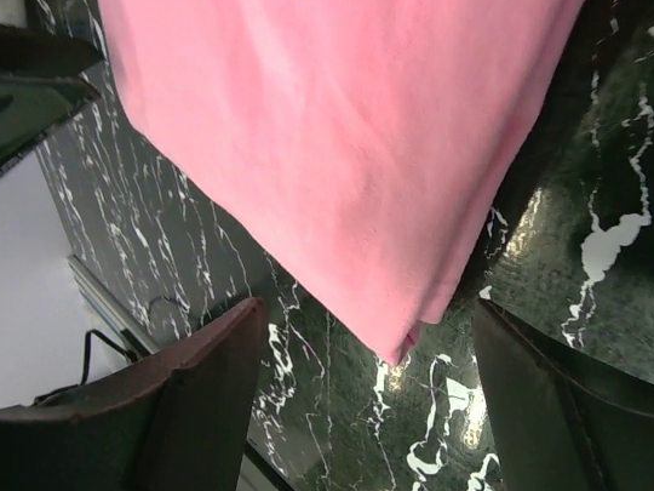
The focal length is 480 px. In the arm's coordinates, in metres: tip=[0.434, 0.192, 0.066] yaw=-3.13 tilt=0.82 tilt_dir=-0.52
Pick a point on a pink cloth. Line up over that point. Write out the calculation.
Pink cloth: at (348, 95)
Spot straight below the gripper: (416, 276)
Gap right in the image ≈ -0.027 m
Gap up in the image ≈ 0.058 m
Image right, in the arm's axes = (cos(yaw), sin(yaw)) = (cos(-3.13), sin(-3.13)) = (-1.000, -0.012)
Image up, in the arm's axes = (-sin(yaw), cos(yaw)) = (0.012, -1.000)
Move = gap right × image right + gap up × image up = -0.027 × (-1.000, -0.012) + 0.058 × (0.012, -1.000) = (0.028, -0.058) m
Target = tip + move = (0.434, 0.192) + (0.028, -0.058) = (0.462, 0.134) m
Distance to move = √(0.028² + (-0.058)²) = 0.064 m
Lined up before the move (within 0.02 m)? 0.064 ≥ 0.02, so no
